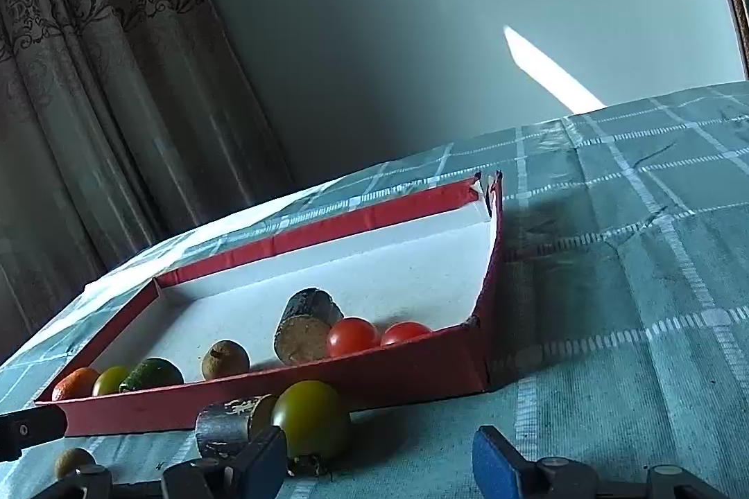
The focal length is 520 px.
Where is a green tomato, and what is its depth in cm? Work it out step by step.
Position in the image: (310, 412)
Endpoints: (293, 384), (329, 458)
Span in pixels = sqrt((329 - 293)^2 + (458 - 384)^2) = 82 px
Real span: about 3.4 cm
Depth = focal length * real span / span in pixels = 520 * 3.4 / 82 = 21.6 cm
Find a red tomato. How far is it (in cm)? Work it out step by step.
Position in the image: (352, 334)
Endpoints: (326, 340), (376, 329)
Span in pixels = sqrt((376 - 326)^2 + (340 - 329)^2) = 51 px
Real span: about 2.6 cm
Depth = focal length * real span / span in pixels = 520 * 2.6 / 51 = 26.5 cm
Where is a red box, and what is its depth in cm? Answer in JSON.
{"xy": [418, 256], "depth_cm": 36.0}
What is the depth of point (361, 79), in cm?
119.6
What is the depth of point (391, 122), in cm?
123.0
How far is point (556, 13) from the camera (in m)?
0.895
